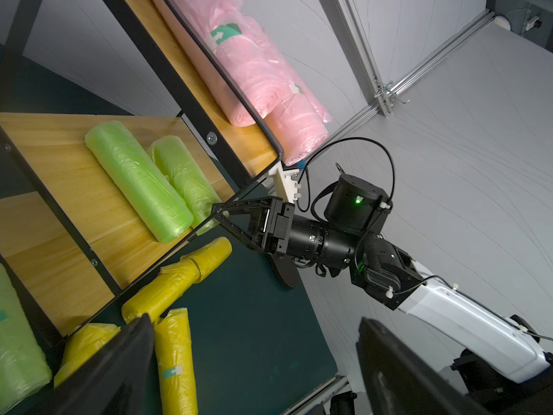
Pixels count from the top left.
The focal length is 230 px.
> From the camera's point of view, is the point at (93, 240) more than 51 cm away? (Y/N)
N
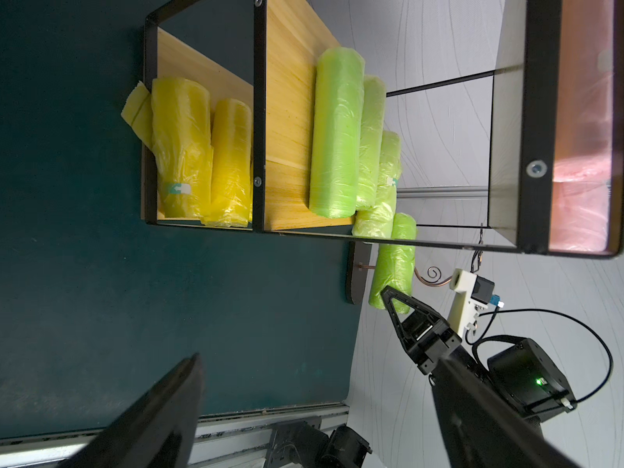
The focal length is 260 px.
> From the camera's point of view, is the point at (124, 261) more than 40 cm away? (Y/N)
N
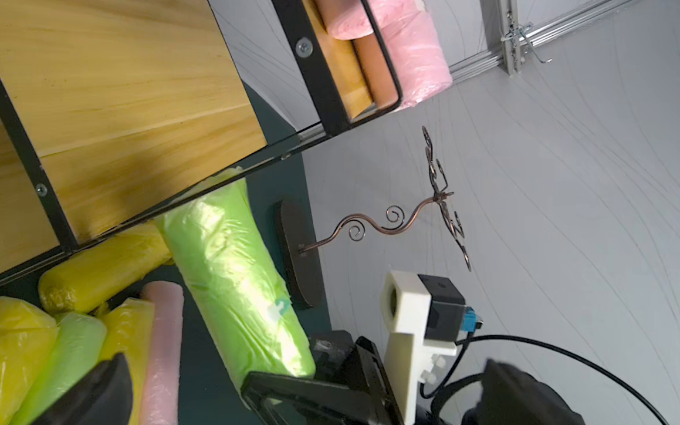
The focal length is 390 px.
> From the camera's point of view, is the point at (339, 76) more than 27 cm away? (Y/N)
N
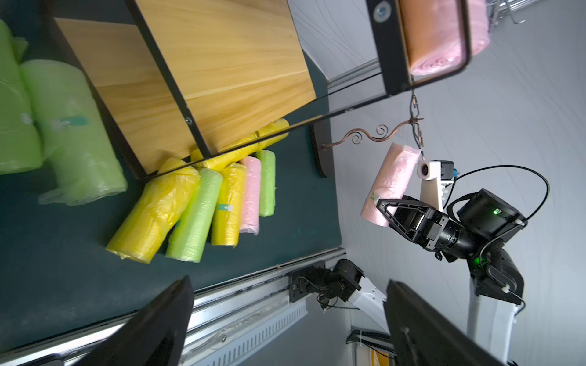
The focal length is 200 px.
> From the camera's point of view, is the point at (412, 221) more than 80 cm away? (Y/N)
N
